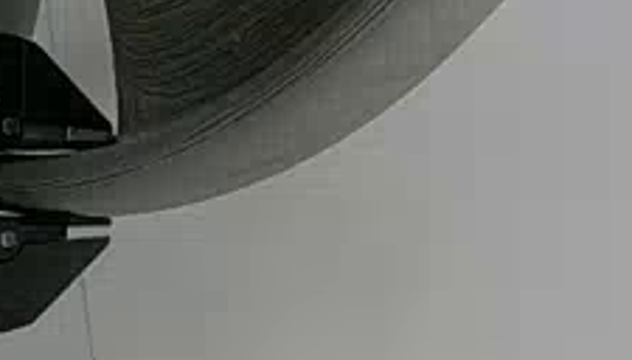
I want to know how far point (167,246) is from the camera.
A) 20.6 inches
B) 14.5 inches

B

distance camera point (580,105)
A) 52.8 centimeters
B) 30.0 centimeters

B

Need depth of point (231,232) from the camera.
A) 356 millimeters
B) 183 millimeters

A

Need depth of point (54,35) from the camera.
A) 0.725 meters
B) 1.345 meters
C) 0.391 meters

C

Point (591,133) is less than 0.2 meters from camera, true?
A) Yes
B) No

B

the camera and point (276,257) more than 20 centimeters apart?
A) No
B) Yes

B

